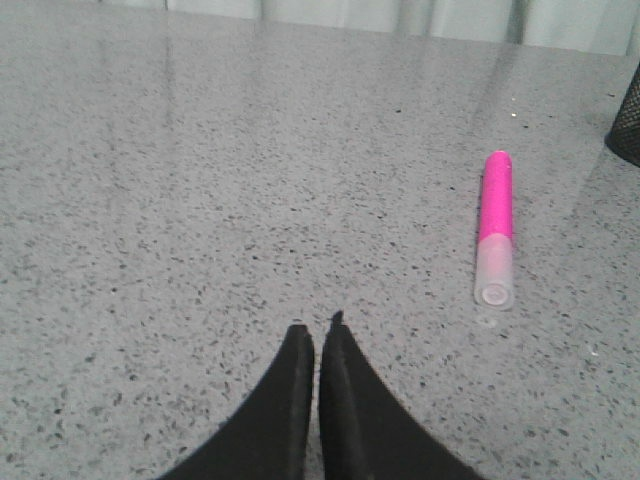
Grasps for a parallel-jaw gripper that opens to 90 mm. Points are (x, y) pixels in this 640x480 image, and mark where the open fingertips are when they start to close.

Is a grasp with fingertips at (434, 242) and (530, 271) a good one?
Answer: No

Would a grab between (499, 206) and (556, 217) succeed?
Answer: No

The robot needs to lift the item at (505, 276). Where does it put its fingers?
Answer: [[454, 210], [535, 222]]

